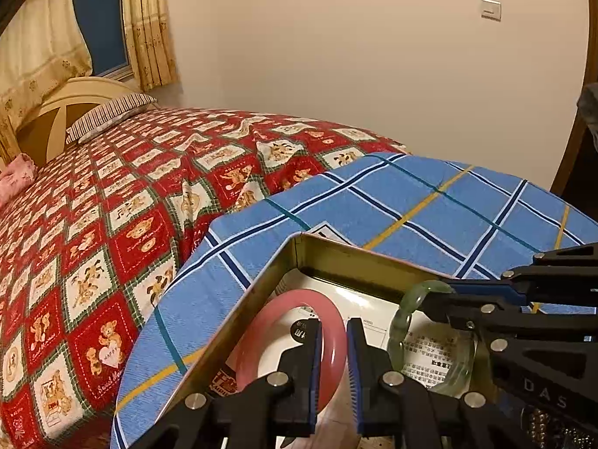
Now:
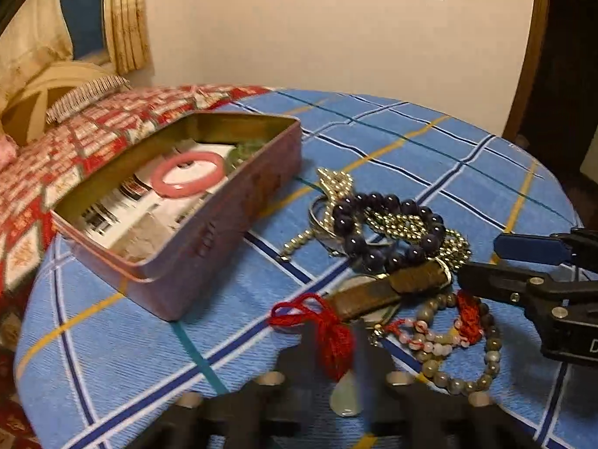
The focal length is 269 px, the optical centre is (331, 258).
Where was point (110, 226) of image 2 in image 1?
out of view
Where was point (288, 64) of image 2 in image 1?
[328, 86]
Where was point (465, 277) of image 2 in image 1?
moved
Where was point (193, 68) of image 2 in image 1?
[221, 86]
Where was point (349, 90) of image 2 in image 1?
[397, 117]
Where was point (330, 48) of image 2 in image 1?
[376, 70]
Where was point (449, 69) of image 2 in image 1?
[505, 98]
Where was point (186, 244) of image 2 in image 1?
out of view
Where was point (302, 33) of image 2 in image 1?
[343, 52]
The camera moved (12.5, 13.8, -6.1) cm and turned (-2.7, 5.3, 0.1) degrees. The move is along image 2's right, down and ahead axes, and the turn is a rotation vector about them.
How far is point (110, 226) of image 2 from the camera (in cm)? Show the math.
In image 1: out of view, so can't triangulate
Estimated depth ≈ 16.9 cm
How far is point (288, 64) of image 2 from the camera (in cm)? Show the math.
In image 1: (328, 86)
Lens distortion: too large to triangulate
Estimated depth ≈ 129.1 cm
